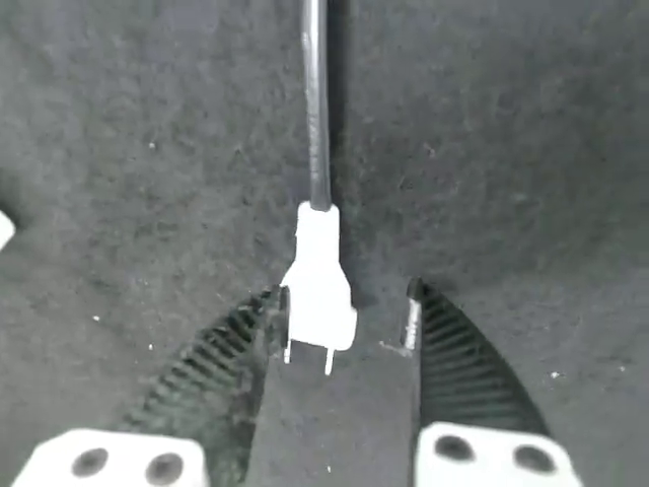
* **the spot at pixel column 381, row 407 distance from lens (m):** 0.160
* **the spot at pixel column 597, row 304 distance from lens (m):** 0.128
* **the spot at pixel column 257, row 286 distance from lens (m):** 0.129
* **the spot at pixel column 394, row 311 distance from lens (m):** 0.133
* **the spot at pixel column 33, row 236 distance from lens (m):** 0.123
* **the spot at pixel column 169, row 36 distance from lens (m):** 0.091
